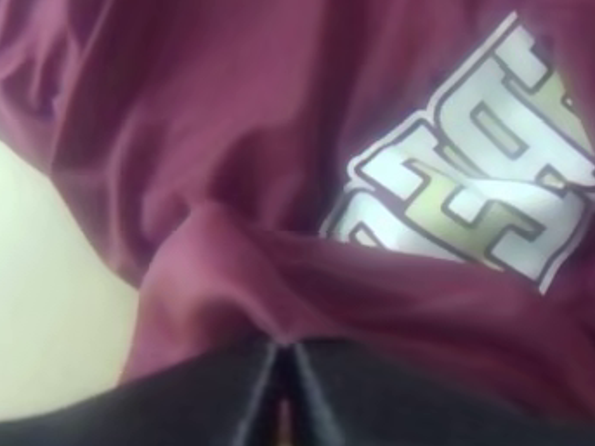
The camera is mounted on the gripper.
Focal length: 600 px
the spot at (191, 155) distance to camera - 24.5 centimeters
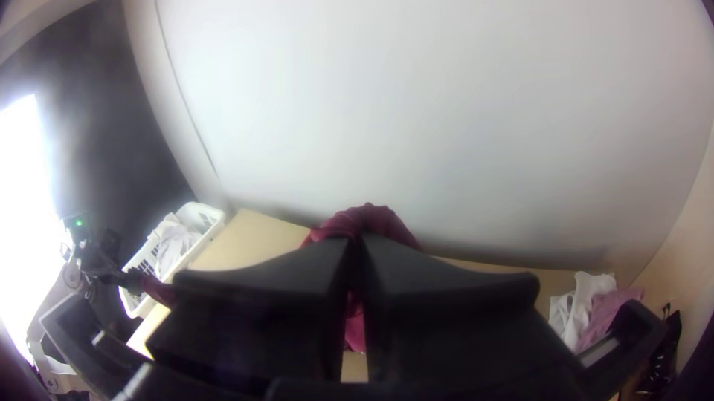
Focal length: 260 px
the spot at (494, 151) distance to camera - 48.8 centimeters
